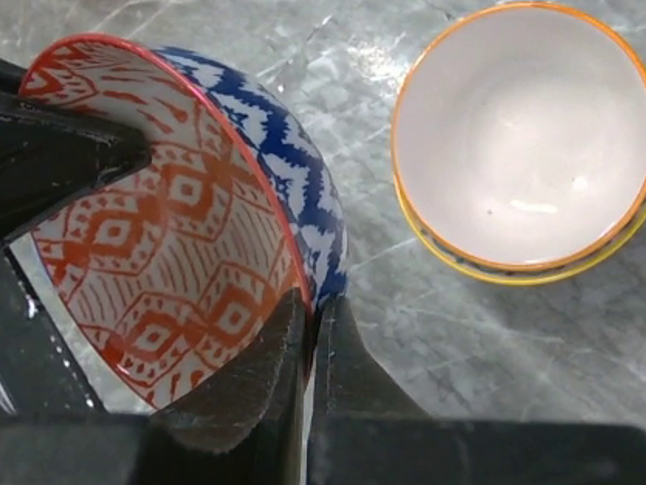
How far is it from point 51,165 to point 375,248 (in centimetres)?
22.7

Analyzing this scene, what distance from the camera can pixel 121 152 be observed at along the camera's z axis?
0.636 ft

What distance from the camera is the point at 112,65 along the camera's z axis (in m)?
0.17

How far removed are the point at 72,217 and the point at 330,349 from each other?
0.443ft

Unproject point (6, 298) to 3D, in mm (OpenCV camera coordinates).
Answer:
(-260, 46, 505)

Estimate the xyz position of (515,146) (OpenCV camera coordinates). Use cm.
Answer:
(9.0, -4.5, 28.3)

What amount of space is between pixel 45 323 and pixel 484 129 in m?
0.37

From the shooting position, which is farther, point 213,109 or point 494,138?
point 494,138

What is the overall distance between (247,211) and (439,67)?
124 mm

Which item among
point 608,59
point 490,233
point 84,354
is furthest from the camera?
point 84,354

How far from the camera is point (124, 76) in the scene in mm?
174

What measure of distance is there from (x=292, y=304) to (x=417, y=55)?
0.29 metres

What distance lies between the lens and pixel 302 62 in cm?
42.1

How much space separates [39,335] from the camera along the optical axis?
48.4 cm

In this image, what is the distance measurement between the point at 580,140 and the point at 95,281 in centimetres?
20.7

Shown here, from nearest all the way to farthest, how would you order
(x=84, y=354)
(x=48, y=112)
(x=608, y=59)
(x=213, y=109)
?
(x=213, y=109), (x=48, y=112), (x=608, y=59), (x=84, y=354)

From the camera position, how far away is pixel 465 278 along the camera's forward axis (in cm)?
35.2

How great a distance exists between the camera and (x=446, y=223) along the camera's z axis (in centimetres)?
28.2

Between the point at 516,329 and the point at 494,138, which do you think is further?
the point at 516,329

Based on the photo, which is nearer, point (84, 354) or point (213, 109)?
point (213, 109)

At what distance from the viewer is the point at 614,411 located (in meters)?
0.31

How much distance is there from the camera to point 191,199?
21.4 cm

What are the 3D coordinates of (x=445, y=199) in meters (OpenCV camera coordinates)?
(0.058, -0.021, 0.288)
